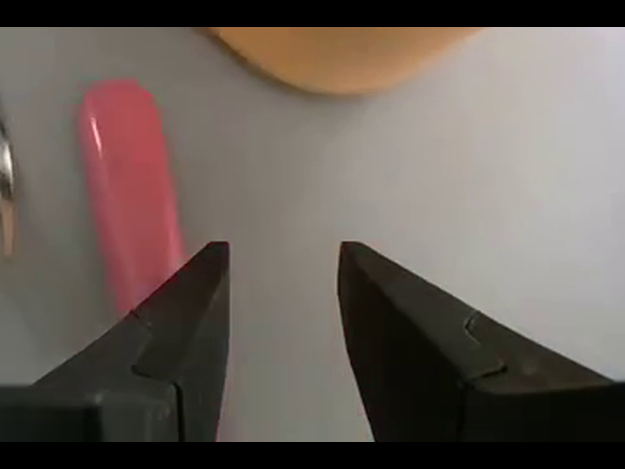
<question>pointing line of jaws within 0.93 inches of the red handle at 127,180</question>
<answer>No</answer>
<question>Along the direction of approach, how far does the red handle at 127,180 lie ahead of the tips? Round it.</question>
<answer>1 inch</answer>
